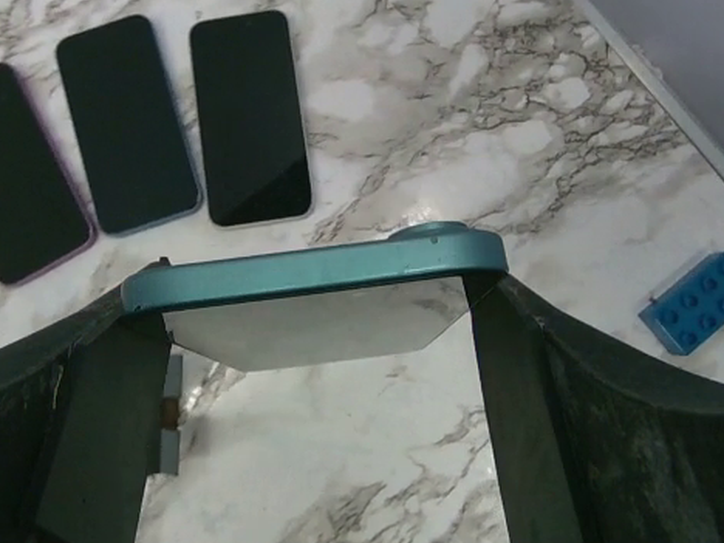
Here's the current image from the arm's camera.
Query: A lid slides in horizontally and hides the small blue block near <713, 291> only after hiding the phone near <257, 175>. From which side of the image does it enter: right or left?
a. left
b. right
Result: a
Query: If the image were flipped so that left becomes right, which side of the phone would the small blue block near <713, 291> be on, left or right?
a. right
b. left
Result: b
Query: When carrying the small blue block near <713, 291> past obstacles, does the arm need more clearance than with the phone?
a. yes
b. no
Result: b
